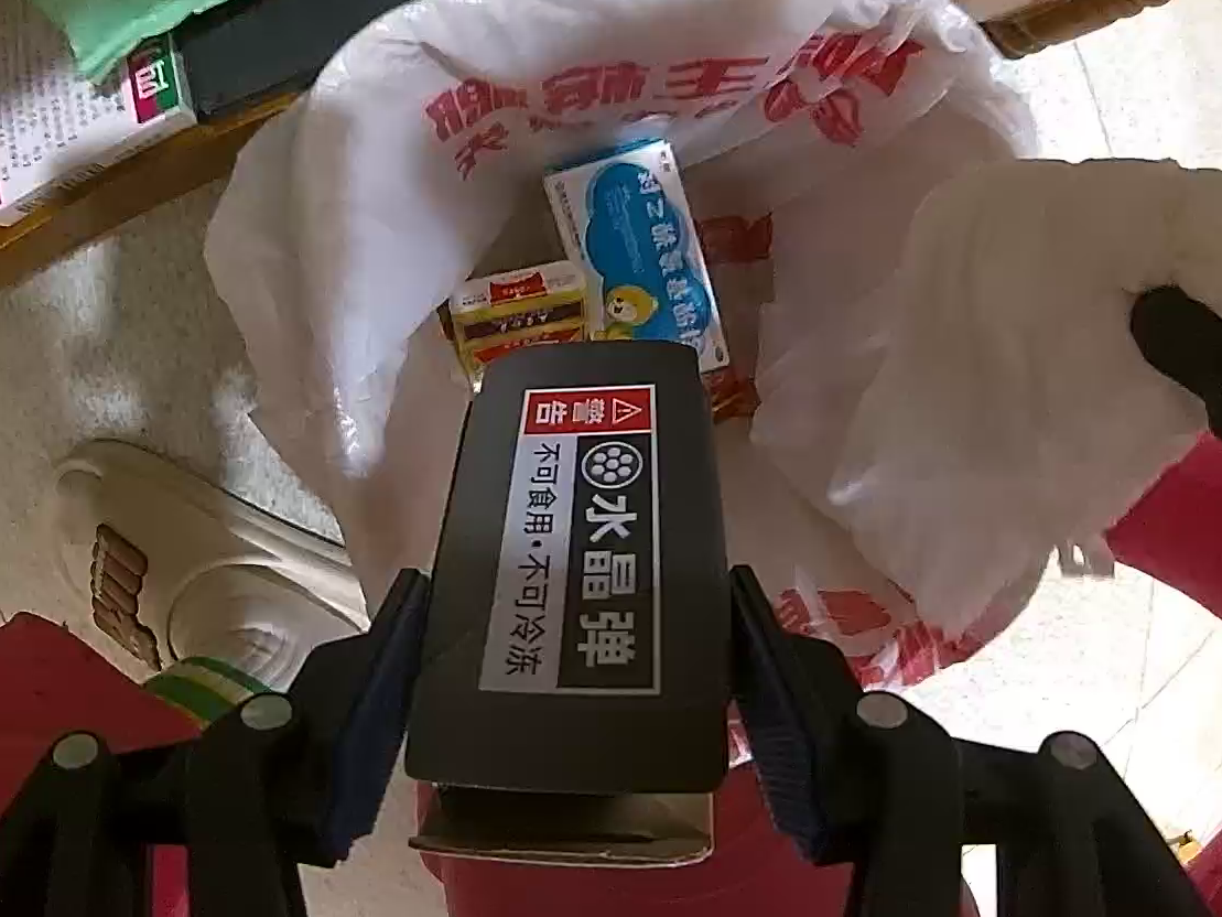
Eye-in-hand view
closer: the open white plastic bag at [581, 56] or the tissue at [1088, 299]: tissue
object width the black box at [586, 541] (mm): 49
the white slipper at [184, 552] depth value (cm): 29.8
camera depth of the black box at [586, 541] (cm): 11.4
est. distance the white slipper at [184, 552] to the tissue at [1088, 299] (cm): 36.5
